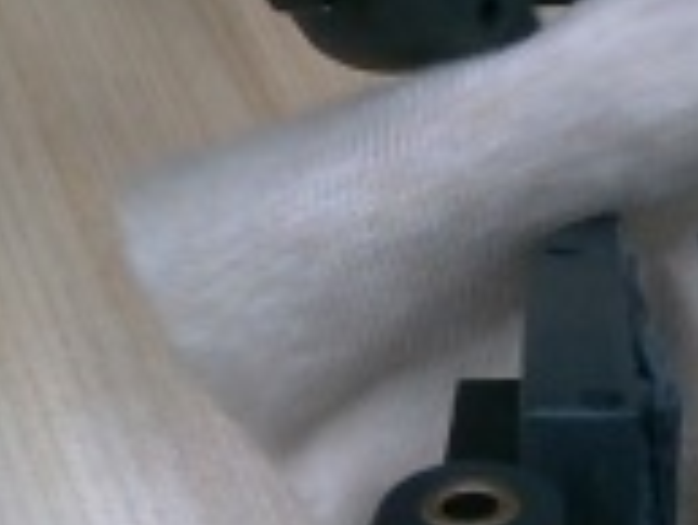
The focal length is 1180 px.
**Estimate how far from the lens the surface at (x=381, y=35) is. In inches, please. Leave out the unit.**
4

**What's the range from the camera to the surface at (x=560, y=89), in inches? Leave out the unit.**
3

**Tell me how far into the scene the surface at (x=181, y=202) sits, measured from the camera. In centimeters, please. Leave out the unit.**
9

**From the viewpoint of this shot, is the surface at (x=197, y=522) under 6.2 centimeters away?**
no

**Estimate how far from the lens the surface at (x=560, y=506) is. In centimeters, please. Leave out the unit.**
6

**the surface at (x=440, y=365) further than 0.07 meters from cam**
yes

